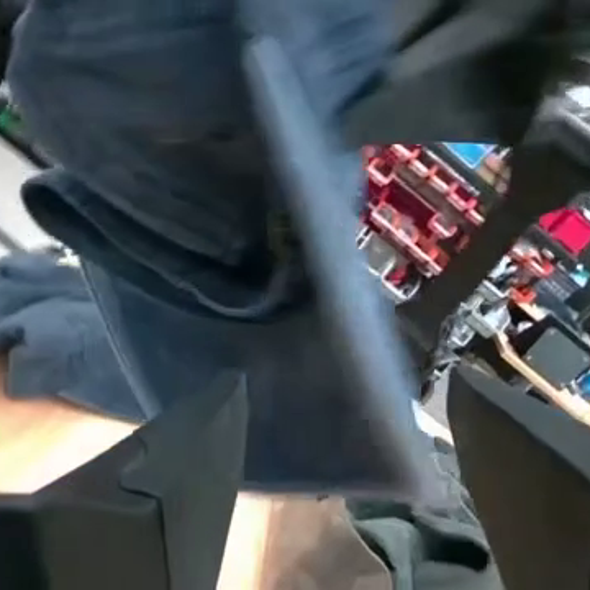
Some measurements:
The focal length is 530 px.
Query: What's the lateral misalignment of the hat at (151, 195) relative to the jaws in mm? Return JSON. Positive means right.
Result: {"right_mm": -55}
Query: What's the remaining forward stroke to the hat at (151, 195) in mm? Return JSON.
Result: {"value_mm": 70}
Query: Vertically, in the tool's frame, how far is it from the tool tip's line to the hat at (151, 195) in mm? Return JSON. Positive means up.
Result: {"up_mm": 27}
